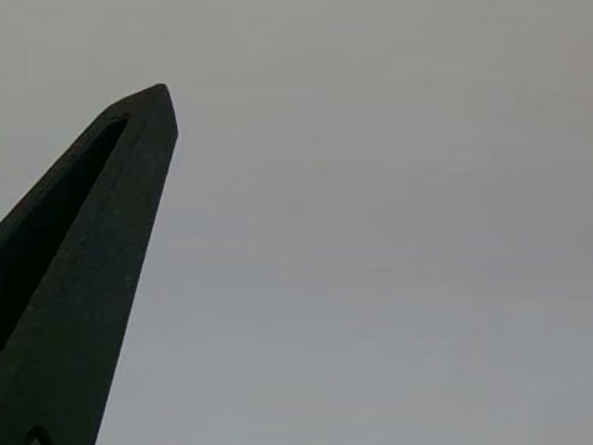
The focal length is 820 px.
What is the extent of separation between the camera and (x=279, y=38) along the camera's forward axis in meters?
0.51

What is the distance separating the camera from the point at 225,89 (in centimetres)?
47.1

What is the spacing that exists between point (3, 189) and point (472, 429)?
261mm

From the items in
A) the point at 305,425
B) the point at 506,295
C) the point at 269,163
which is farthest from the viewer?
the point at 269,163

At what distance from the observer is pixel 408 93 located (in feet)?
1.53

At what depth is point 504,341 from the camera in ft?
1.15

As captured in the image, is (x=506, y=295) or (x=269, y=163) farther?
(x=269, y=163)

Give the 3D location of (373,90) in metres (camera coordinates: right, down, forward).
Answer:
(0.046, -0.077, 0.469)

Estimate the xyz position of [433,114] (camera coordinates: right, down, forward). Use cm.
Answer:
(7.8, -6.1, 45.2)

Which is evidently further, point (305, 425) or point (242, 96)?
point (242, 96)

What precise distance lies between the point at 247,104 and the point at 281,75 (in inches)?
1.30

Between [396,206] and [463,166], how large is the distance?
0.157 feet

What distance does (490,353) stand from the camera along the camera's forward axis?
1.132 ft

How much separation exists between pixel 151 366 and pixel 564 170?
234 millimetres

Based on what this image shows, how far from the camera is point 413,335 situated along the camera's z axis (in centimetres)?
35.3

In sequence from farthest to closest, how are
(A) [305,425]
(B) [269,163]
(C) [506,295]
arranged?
1. (B) [269,163]
2. (C) [506,295]
3. (A) [305,425]

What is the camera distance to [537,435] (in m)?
0.32

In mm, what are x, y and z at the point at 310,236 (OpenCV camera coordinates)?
(7, 6, 393)

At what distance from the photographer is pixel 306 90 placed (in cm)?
47.0

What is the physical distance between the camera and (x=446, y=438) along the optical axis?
12.53 inches

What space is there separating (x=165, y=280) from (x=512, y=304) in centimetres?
15.7

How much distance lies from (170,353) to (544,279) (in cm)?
17.3
